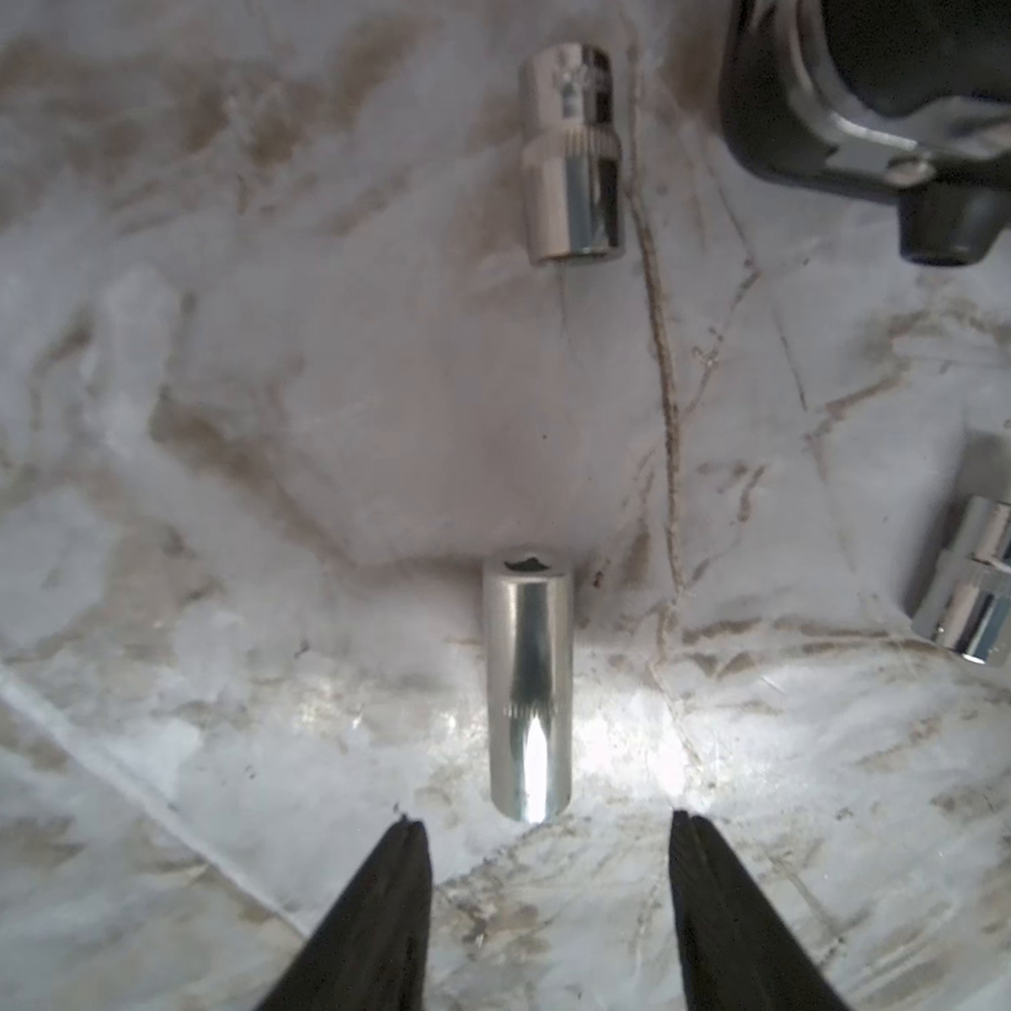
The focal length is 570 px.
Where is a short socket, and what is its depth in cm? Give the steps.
Position in the image: (565, 78)
Opposite edges: (521, 156), (620, 149)
Size in pixels = √((620 - 521)² + (156 - 149)²) = 99 px
Real size ≈ 1.5 cm
Distance = focal length × real size / size in pixels = 570 × 1.5 / 99 = 8.6 cm
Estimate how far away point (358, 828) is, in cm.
12.5
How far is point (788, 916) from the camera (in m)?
0.143
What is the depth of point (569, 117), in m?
0.082
